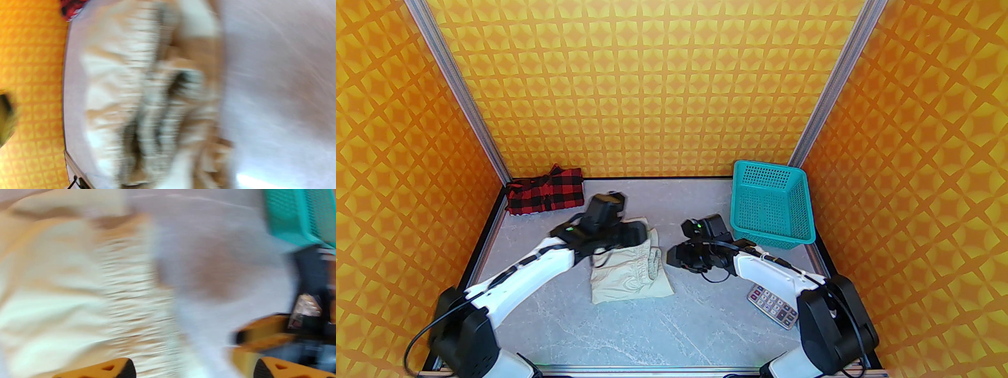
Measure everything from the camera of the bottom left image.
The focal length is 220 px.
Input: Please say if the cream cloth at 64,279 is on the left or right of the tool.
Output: left
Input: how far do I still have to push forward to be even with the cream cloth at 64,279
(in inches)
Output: around 4.9 inches
